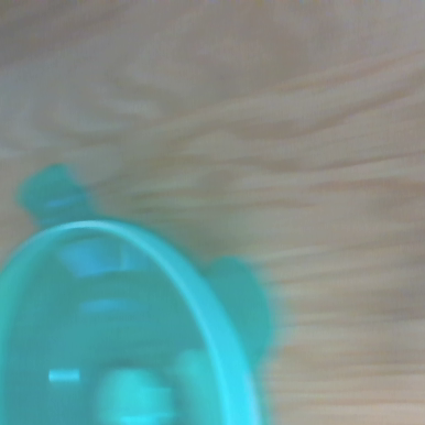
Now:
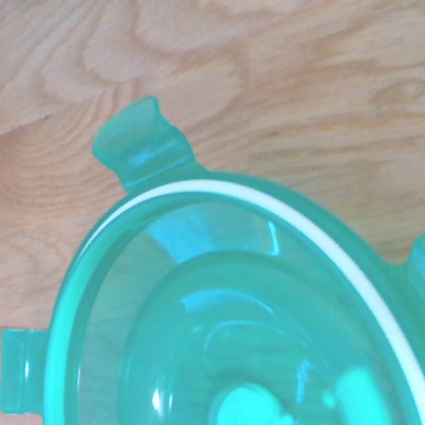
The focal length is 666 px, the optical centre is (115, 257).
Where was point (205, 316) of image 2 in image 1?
[92, 320]
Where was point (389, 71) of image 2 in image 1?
[212, 163]
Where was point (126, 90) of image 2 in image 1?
[38, 155]
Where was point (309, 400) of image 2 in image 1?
[160, 373]
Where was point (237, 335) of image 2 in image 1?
[114, 332]
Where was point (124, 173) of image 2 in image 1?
[40, 214]
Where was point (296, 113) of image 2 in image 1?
[157, 184]
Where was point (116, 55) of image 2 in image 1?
[31, 129]
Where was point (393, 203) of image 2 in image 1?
[213, 245]
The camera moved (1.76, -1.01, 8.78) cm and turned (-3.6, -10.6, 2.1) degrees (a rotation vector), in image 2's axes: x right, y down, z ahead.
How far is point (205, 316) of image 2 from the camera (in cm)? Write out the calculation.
Match in image 1: (92, 320)
Lens distortion: small
Corrected for the turn = (92, 320) rotated by (3.6, 10.6, -2.1) degrees = (217, 277)
Parallax in y = 277 - 316 = -39 px
Pixels from centre = 277 - 257 = 20 px
Depth = (focal length * move down - pixels from centre * move ahead) / parallax = (666 * (-1.01) - 20 * 8.78) / (-39) = (-672.66 - 175.6) / (-39) = -848.26 / (-39) = 21.8 cm
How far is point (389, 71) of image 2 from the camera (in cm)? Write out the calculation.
Match in image 1: (212, 163)
Lens distortion: small
Corrected for the turn = (212, 163) rotated by (3.6, 10.6, -2.1) degrees = (340, 108)
Parallax in x = 340 - 389 = -49 px
Pixels from centre = 340 - 115 = 225 px
Depth = (focal length * move right - pixels from centre * move ahead) / parallax = (666 * 1.76 - 225 * 8.78) / (-49) = (1172.16 - 1975.5) / (-49) = -803.34 / (-49) = 16.4 cm
